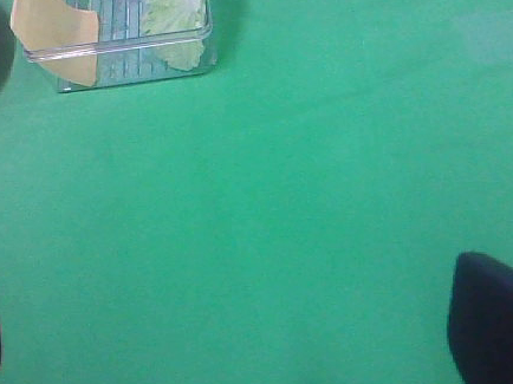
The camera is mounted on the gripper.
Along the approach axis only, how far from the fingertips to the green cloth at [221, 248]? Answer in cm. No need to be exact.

About 21 centimeters, forward only.

